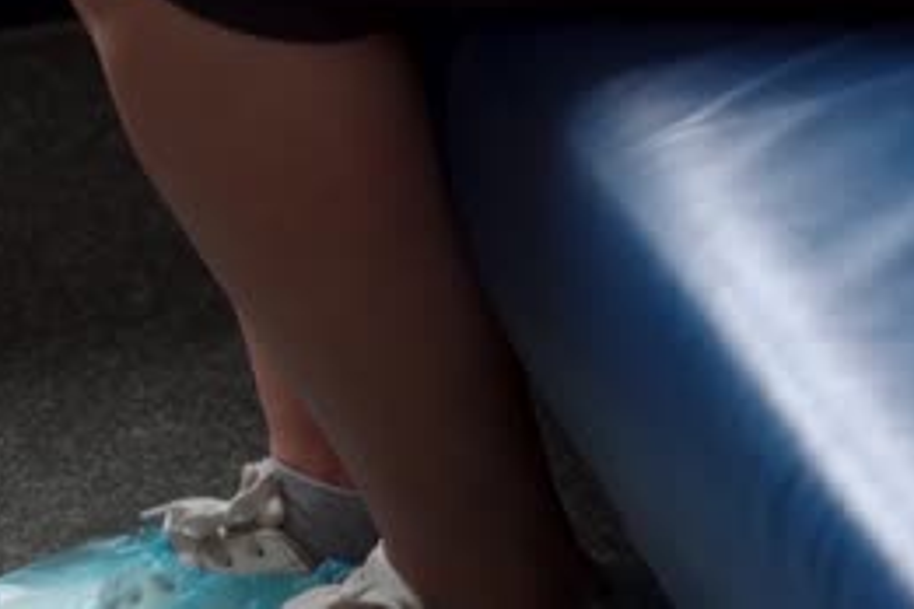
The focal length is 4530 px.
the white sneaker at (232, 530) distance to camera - 2.61 m
